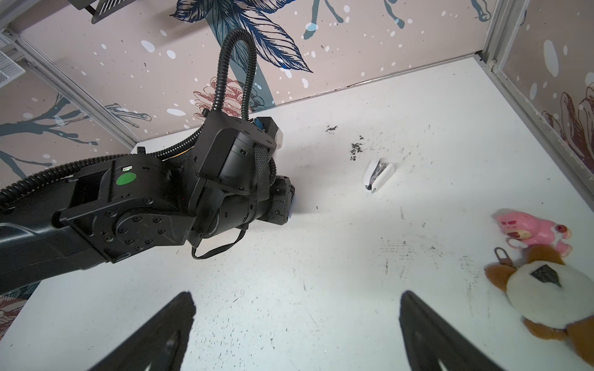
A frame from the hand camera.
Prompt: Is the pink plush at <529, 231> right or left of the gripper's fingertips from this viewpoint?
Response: right

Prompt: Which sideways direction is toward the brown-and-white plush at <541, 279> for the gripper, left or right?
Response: right

